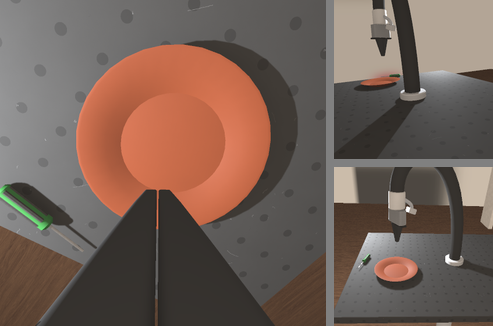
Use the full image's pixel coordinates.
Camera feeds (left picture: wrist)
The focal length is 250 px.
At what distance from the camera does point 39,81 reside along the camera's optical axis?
23.4 cm

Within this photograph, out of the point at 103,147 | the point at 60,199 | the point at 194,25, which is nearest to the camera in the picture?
the point at 194,25

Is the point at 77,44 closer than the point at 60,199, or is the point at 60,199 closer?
the point at 77,44

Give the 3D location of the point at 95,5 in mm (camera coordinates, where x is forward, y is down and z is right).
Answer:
(211, -136, -58)

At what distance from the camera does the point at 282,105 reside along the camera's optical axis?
0.823 feet

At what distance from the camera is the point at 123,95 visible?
231 mm

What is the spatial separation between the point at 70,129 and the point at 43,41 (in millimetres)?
82

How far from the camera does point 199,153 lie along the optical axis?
0.263 m

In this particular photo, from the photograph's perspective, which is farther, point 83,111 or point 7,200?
point 7,200

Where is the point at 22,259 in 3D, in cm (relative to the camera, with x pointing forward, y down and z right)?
(142.4, 55.8, -81.8)

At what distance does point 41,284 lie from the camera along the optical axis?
59.24 inches

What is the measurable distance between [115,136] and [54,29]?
0.107 meters

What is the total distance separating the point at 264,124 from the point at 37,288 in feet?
5.722

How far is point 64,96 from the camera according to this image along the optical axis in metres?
0.240

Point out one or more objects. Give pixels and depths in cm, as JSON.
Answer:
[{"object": "screwdriver", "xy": [29, 210], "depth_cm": 26.8}, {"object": "plate", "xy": [174, 131], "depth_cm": 25.3}]

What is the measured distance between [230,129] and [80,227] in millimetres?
209

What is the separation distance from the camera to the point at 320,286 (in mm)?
1597

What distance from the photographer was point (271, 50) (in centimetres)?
23.0
